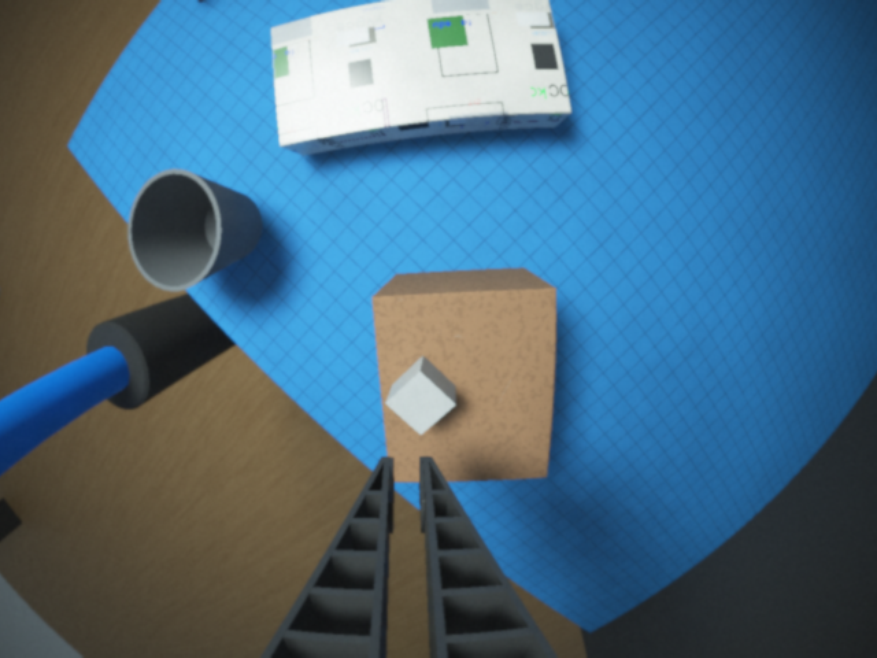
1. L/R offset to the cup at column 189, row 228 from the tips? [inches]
6.5 in left
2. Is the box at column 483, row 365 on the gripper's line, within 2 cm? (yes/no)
No
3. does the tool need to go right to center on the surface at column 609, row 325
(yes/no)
Yes
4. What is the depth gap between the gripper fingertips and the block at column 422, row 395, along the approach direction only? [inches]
1.7 in
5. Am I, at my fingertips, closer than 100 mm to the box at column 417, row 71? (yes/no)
No
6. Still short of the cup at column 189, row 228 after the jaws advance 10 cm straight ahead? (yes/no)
Yes
